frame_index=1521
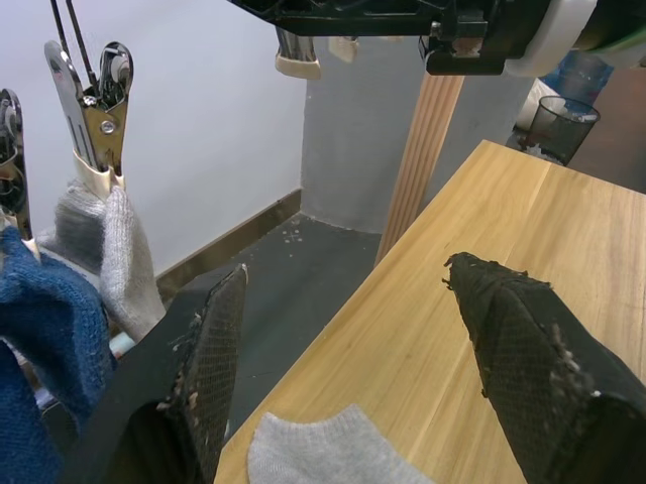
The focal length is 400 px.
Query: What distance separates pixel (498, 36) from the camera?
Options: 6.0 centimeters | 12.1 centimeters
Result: 12.1 centimeters
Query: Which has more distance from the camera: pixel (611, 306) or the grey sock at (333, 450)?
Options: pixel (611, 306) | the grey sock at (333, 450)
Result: pixel (611, 306)
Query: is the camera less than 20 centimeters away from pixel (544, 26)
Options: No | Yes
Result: Yes
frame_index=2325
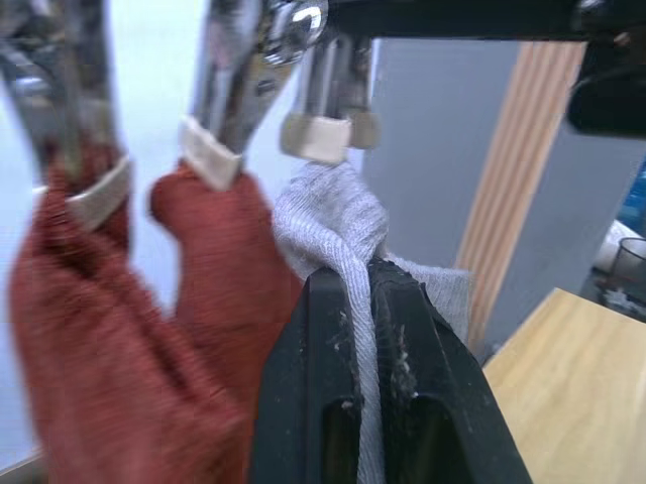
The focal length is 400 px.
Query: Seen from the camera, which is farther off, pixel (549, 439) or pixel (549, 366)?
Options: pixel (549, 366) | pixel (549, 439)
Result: pixel (549, 366)
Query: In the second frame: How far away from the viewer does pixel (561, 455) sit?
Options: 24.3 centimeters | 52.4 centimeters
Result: 24.3 centimeters
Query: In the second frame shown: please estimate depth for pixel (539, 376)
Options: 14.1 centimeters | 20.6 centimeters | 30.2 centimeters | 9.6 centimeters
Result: 30.2 centimeters
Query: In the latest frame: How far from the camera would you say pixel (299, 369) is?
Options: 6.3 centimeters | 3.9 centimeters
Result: 6.3 centimeters
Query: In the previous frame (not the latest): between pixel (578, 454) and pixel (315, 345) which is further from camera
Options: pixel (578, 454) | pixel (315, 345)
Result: pixel (315, 345)
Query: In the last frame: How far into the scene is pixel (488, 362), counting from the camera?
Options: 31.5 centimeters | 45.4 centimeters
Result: 31.5 centimeters
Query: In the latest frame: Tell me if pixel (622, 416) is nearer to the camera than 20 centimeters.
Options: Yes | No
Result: No
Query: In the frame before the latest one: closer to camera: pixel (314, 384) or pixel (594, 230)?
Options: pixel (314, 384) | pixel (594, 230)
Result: pixel (314, 384)
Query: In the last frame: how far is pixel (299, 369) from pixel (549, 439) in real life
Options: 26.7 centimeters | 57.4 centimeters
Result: 26.7 centimeters
